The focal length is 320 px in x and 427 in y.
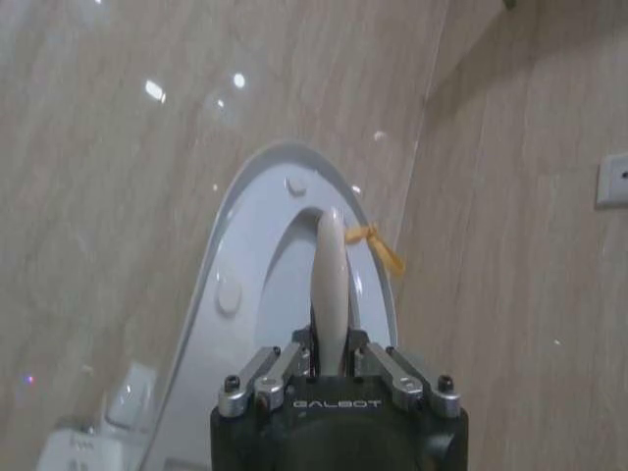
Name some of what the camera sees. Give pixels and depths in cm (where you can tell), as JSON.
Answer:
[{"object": "lid", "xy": [231, 288], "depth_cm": 42.2}, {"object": "handle", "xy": [331, 281]}]

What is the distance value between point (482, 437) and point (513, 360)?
146 mm

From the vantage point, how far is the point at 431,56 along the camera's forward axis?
4.133 ft

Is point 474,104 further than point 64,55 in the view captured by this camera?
Yes

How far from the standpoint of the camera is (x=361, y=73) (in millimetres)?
1034

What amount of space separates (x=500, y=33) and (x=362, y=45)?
464 millimetres

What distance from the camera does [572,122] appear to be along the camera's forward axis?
770 mm

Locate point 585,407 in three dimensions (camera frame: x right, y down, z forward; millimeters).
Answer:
(503, 224, 587)

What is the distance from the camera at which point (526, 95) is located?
891 millimetres

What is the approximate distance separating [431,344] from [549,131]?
0.52 m

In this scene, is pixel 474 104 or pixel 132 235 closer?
pixel 132 235

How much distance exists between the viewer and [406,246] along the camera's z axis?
3.512 feet

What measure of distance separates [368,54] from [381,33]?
98mm

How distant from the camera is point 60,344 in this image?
0.56m

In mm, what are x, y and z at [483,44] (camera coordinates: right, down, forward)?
(580, -523, 1084)

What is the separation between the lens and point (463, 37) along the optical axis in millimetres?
1177

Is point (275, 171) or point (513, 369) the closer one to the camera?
point (275, 171)

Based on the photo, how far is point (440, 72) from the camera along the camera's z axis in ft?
3.99
